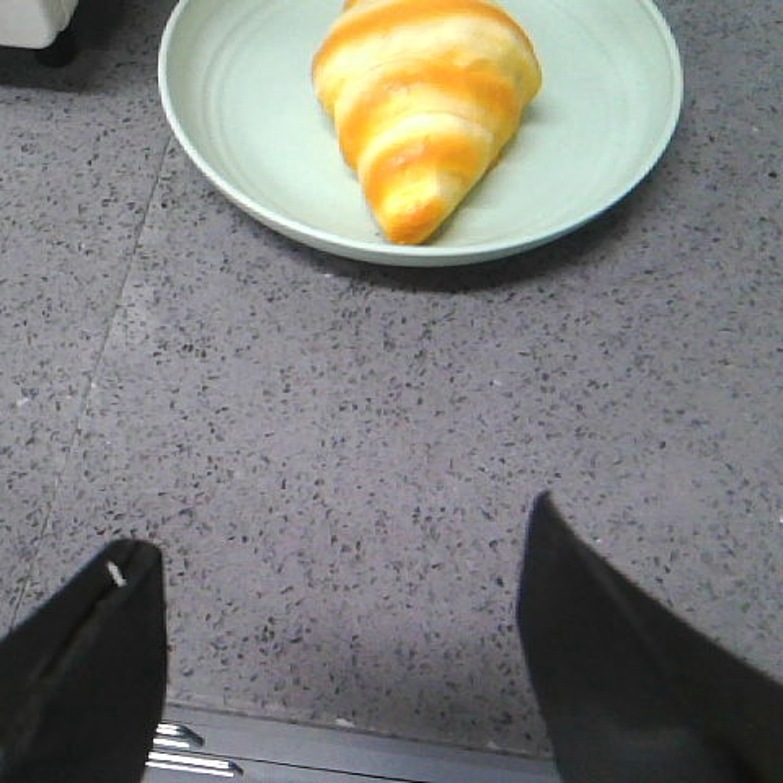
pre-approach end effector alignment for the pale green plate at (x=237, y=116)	3.8 centimeters left; 5.4 centimeters up.
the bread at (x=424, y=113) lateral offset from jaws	3.1 centimeters right.
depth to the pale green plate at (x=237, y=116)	32.3 centimeters.
